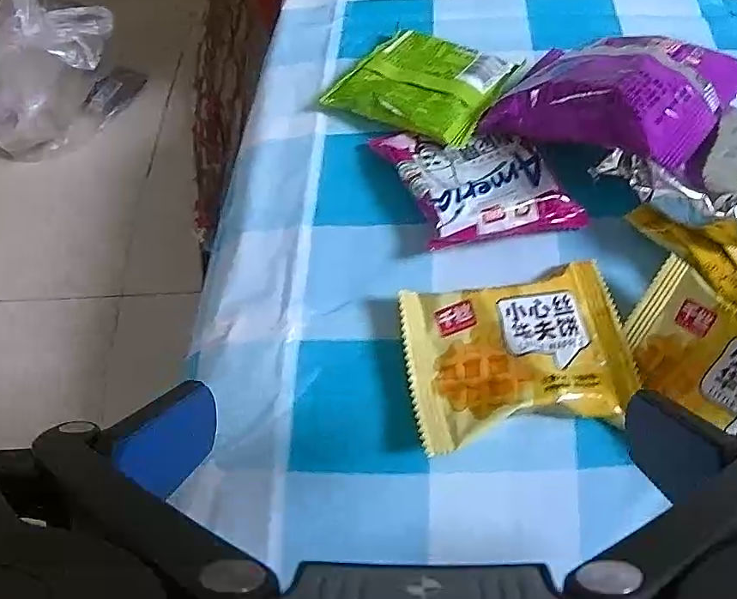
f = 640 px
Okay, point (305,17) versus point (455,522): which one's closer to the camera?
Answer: point (455,522)
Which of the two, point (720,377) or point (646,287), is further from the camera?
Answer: point (646,287)
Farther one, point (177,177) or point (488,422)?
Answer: point (177,177)
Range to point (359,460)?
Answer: 0.234 m
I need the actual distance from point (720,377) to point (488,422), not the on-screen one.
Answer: 0.085 m
